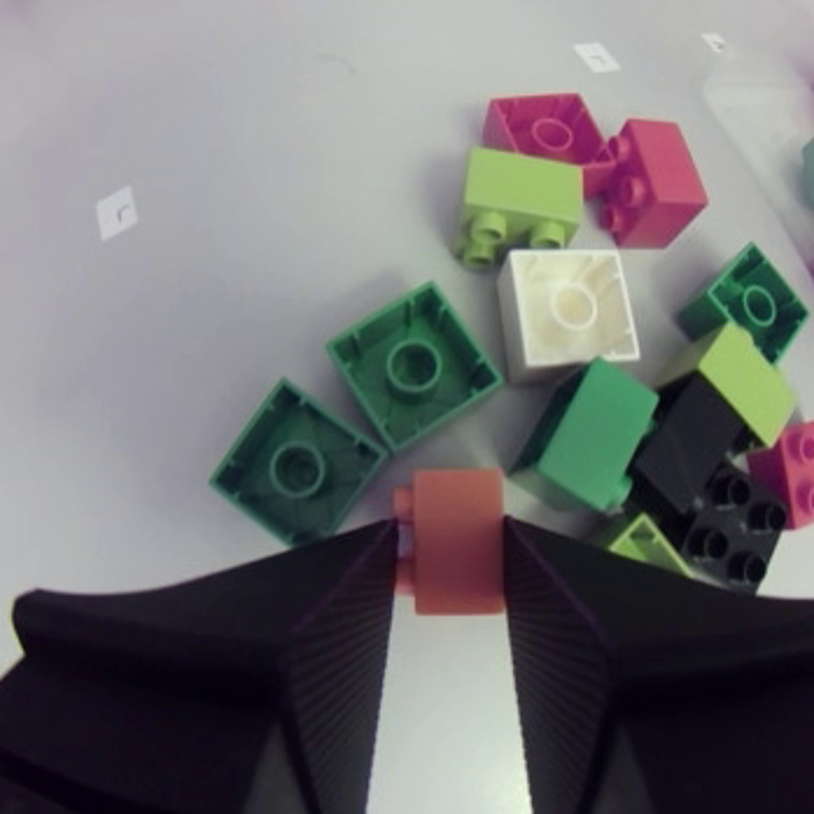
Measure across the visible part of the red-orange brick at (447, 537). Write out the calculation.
True size ~ 3.1 cm
Edge pixels: (447, 470), (449, 615)
Size in pixels = sqrt((449 - 447)**2 + (615 - 470)**2) = 145 px
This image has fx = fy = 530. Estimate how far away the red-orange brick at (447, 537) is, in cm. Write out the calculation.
Depth = focal length * true size / size in pixels = 530 * 3.1 / 145 = 11.3 cm
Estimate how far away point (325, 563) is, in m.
0.071
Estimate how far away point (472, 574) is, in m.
0.105
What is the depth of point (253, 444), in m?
0.120
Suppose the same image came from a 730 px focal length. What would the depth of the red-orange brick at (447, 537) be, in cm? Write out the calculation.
Depth = focal length * true size / size in pixels = 730 * 3.1 / 145 = 15.6 cm
